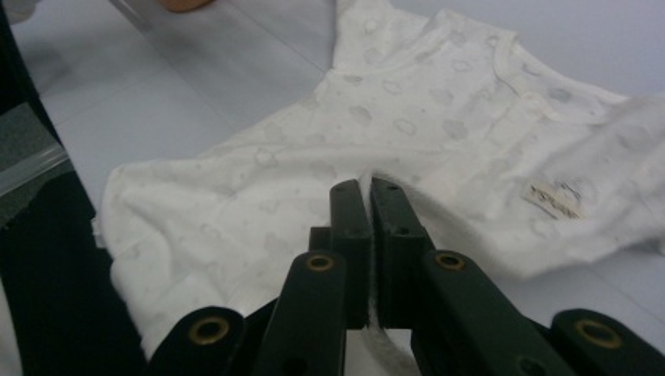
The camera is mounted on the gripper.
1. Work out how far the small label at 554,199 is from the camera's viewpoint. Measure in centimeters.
approx. 19.7 centimeters
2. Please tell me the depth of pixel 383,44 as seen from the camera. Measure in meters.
approx. 0.304 meters
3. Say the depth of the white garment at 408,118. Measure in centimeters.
approx. 25.6 centimeters
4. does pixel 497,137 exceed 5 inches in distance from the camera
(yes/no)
yes
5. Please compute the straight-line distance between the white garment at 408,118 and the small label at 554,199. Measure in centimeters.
approx. 11.1 centimeters
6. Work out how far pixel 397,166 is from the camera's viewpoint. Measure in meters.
approx. 0.221 meters
